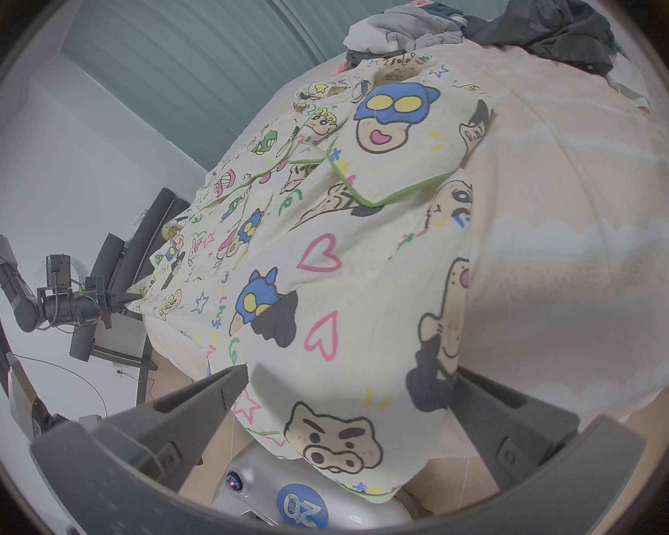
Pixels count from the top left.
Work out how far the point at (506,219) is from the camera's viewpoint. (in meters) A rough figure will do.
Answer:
0.07
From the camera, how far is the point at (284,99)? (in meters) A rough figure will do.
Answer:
0.51
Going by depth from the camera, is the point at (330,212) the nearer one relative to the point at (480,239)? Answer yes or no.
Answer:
No
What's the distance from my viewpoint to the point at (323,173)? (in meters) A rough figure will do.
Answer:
0.11
